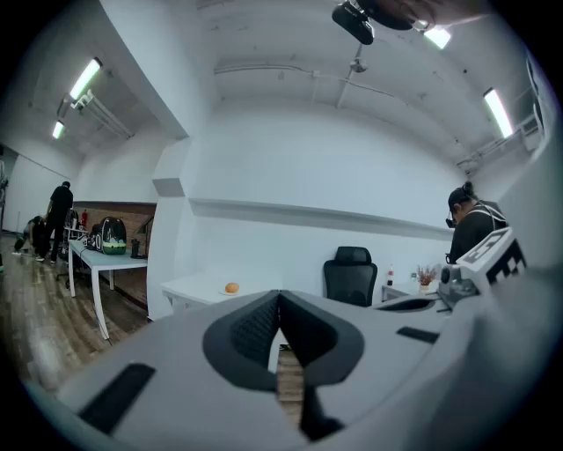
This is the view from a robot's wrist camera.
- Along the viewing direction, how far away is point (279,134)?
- about 1.30 meters
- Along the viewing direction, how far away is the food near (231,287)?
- about 0.81 meters
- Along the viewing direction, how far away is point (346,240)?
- about 1.28 meters
